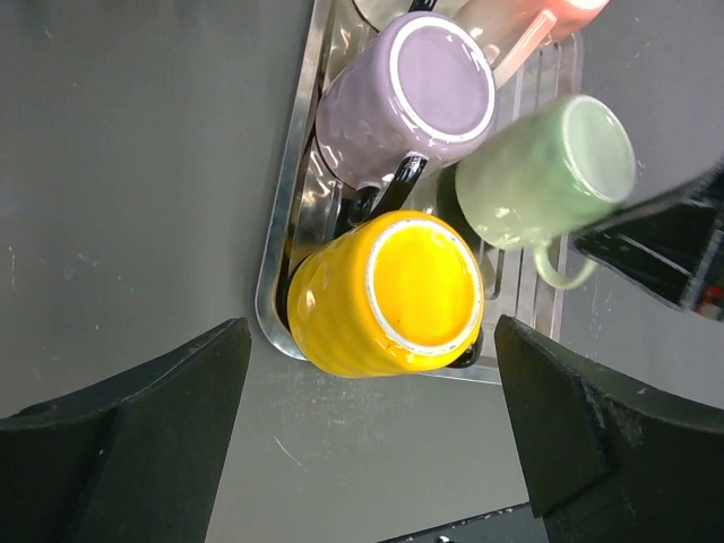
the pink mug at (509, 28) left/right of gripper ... right
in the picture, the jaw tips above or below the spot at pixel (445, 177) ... below
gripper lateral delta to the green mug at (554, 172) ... 4.3 inches right
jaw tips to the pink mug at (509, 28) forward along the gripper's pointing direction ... 10.1 inches
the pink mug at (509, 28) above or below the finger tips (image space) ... above
